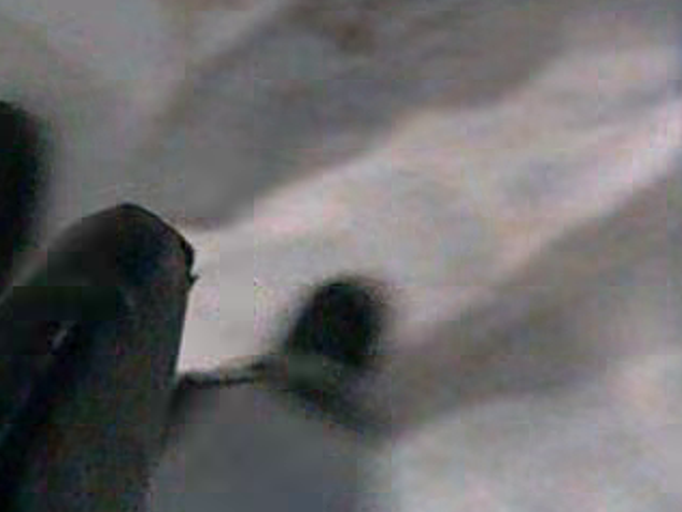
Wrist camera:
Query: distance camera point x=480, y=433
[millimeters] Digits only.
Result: 616
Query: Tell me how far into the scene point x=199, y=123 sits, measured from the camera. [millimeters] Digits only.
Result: 621
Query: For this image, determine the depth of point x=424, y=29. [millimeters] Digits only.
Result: 603
